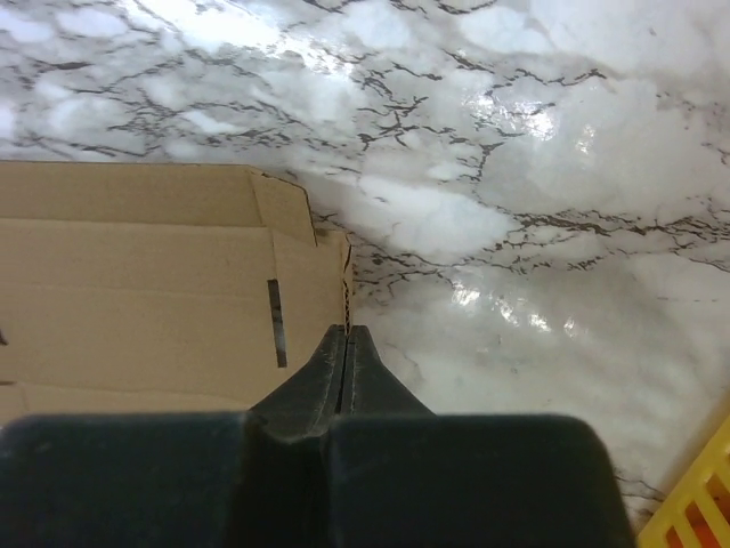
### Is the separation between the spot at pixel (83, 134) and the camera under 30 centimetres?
Yes.

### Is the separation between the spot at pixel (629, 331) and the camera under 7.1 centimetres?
No.

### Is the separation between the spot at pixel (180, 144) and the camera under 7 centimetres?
No.

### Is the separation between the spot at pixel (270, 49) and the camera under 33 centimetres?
Yes.

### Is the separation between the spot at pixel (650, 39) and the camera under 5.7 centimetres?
No.

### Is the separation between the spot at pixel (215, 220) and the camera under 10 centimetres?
No.

